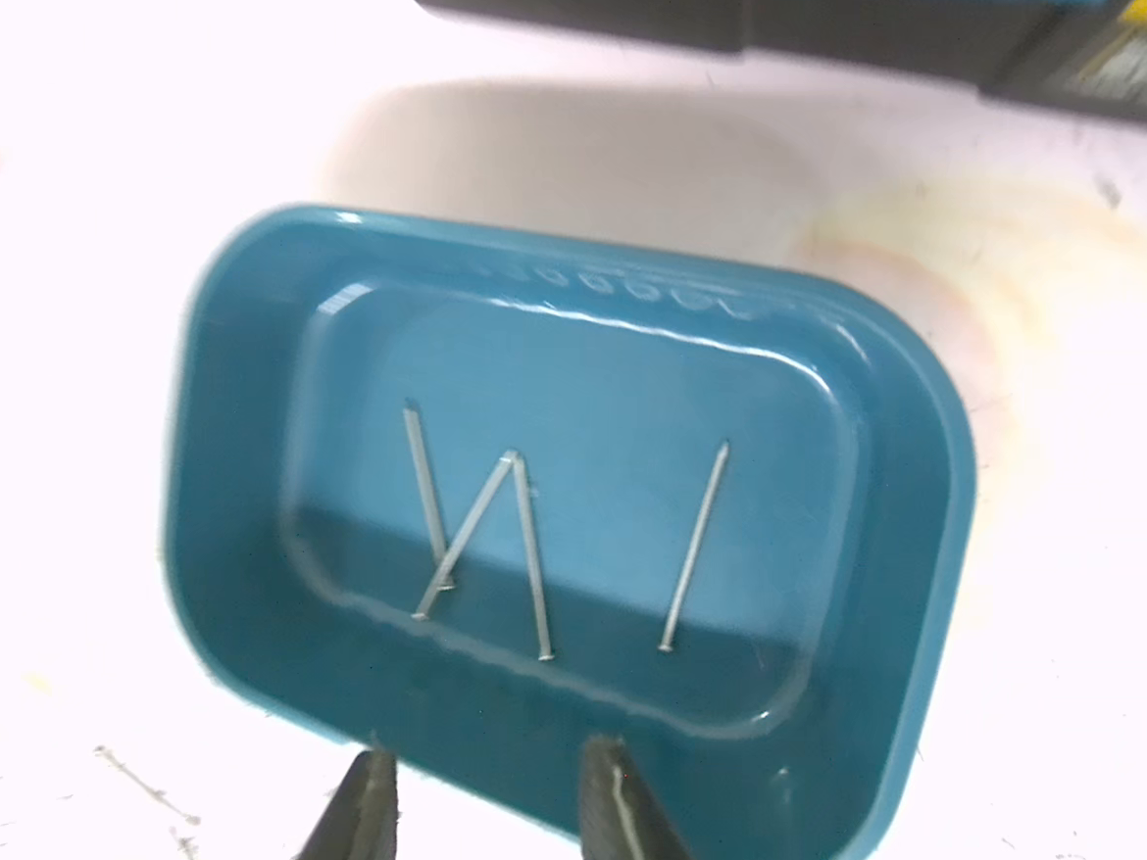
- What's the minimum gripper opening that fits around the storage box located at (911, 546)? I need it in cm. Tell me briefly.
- The width across the storage box located at (911, 546) works out to 16.3cm.
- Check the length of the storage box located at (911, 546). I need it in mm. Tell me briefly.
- The length of the storage box located at (911, 546) is about 245mm.
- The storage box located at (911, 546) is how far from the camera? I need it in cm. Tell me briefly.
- The storage box located at (911, 546) is at a depth of 17.5cm.
